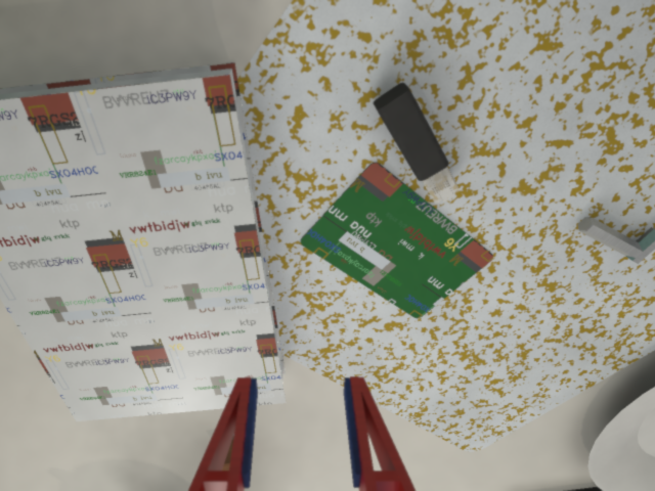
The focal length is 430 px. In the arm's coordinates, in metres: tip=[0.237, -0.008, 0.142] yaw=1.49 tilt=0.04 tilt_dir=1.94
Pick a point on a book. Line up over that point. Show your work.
Book: pixel (114, 231)
Spot straight below the gripper: (291, 217)
Gap right in the picture ≈ -0.075 m
Gap up in the picture ≈ 0.007 m, after correcting for the viewing angle (in raw pixels, the point is below the landing spot)
Picture right, in the arm's axes = (cos(yaw), sin(yaw)) = (cos(1.49), sin(1.49)) = (0.081, 0.997)
Picture up, in the arm's axes = (-sin(yaw), cos(yaw)) = (-0.997, 0.081)
Move = gap right · picture right + gap up · picture up = -0.075 · (0.081, 0.997) + 0.007 · (-0.997, 0.081) = (-0.013, -0.074) m
Target = tip + move = (0.237, -0.008) + (-0.013, -0.074) = (0.224, -0.082) m
Distance to move = √((-0.013)² + (-0.074)²) = 0.075 m
Lined up before the move (within 0.02 m)? 0.075 ≥ 0.02, so no
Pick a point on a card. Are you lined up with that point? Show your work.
Card: pixel (395, 242)
Spot straight below the gripper: (291, 217)
Gap right in the picture ≈ 0.051 m
Gap up in the picture ≈ -0.016 m
Picture right, in the arm's axes = (cos(yaw), sin(yaw)) = (cos(1.49), sin(1.49)) = (0.081, 0.997)
Picture up, in the arm's axes = (-sin(yaw), cos(yaw)) = (-0.997, 0.081)
Move = gap right · picture right + gap up · picture up = 0.051 · (0.081, 0.997) + (-0.016) · (-0.997, 0.081) = (0.020, 0.050) m
Target = tip + move = (0.237, -0.008) + (0.020, 0.050) = (0.257, 0.042) m
Distance to move = √(0.020² + 0.050²) = 0.054 m
Lined up (within 0.02 m)? 0.054 ≥ 0.02, so no
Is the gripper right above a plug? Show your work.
Plug: pixel (417, 141)
Spot straight below the gripper: (291, 217)
Gap right in the picture ≈ 0.050 m
Gap up in the picture ≈ 0.040 m
Picture right, in the arm's axes = (cos(yaw), sin(yaw)) = (cos(1.49), sin(1.49)) = (0.081, 0.997)
Picture up, in the arm's axes = (-sin(yaw), cos(yaw)) = (-0.997, 0.081)
Move = gap right · picture right + gap up · picture up = 0.050 · (0.081, 0.997) + 0.040 · (-0.997, 0.081) = (-0.036, 0.053) m
Target = tip + move = (0.237, -0.008) + (-0.036, 0.053) = (0.201, 0.045) m
Distance to move = √((-0.036)² + 0.053²) = 0.064 m
Lined up (within 0.02 m)? 0.064 ≥ 0.02, so no
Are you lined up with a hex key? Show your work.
Hex key: pixel (621, 240)
Spot straight below the gripper: (291, 217)
Gap right in the picture ≈ 0.159 m
Gap up in the picture ≈ -0.013 m
Picture right, in the arm's axes = (cos(yaw), sin(yaw)) = (cos(1.49), sin(1.49)) = (0.081, 0.997)
Picture up, in the arm's axes = (-sin(yaw), cos(yaw)) = (-0.997, 0.081)
Move = gap right · picture right + gap up · picture up = 0.159 · (0.081, 0.997) + (-0.013) · (-0.997, 0.081) = (0.026, 0.157) m
Target = tip + move = (0.237, -0.008) + (0.026, 0.157) = (0.263, 0.149) m
Distance to move = √(0.026² + 0.157²) = 0.159 m
Lined up (within 0.02 m)? 0.159 ≥ 0.02, so no
